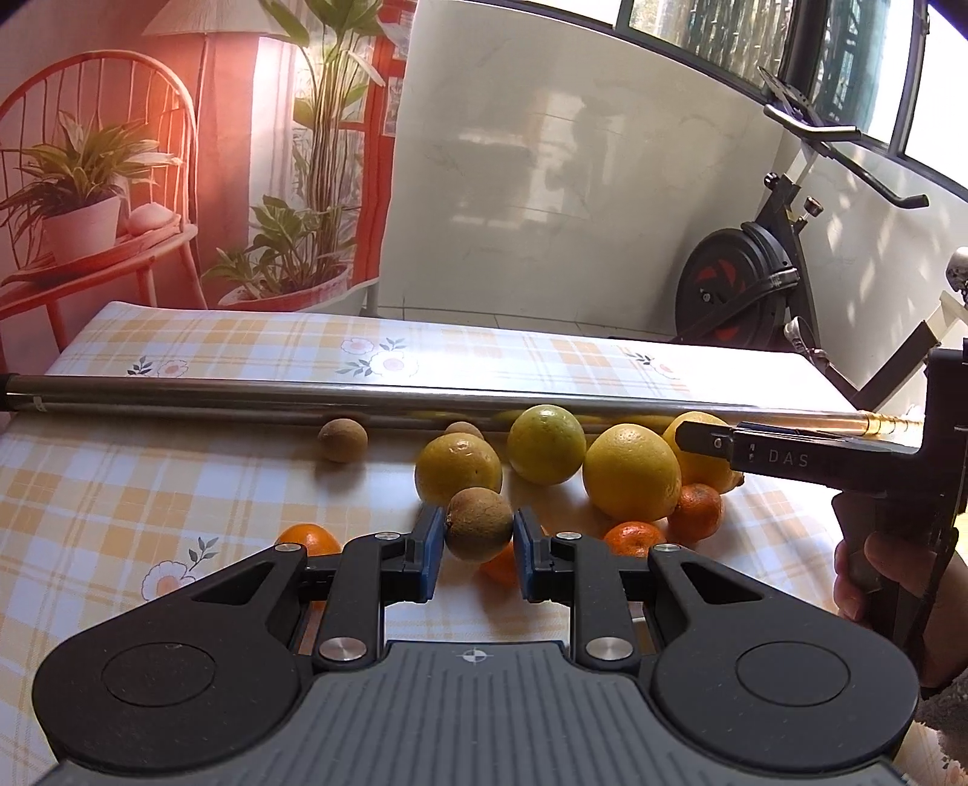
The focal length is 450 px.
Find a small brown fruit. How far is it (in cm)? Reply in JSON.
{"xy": [478, 514], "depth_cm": 14.6}
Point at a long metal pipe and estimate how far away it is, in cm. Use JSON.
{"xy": [119, 396], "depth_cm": 23.5}
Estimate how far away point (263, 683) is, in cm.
4.9
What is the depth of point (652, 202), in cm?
128.6
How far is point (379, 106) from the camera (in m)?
0.812
